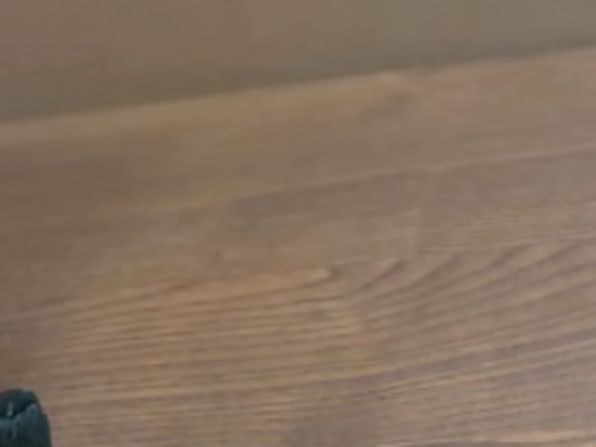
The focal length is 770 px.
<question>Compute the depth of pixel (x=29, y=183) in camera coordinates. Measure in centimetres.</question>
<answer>60 cm or so.</answer>
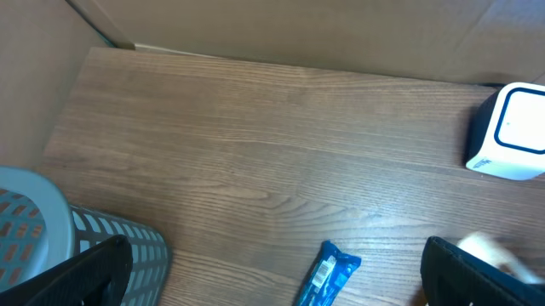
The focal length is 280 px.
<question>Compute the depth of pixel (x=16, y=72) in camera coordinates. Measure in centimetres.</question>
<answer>52 cm or so.</answer>
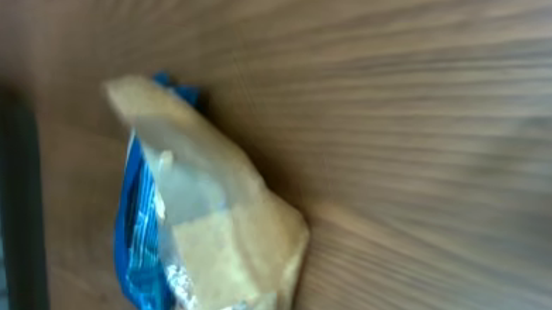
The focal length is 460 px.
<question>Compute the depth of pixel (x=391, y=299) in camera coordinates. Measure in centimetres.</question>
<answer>24 cm or so.</answer>
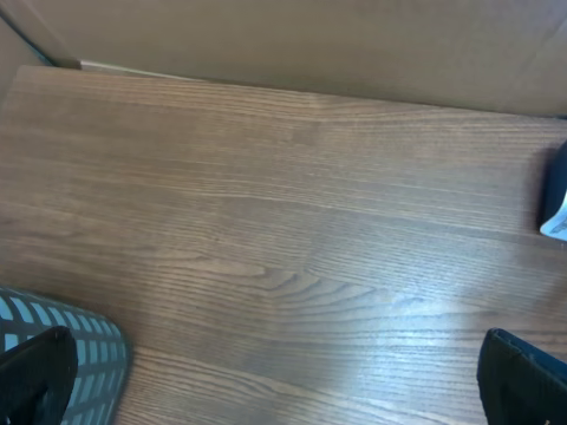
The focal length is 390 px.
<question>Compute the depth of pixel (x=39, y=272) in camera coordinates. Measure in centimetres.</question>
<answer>51 cm or so.</answer>
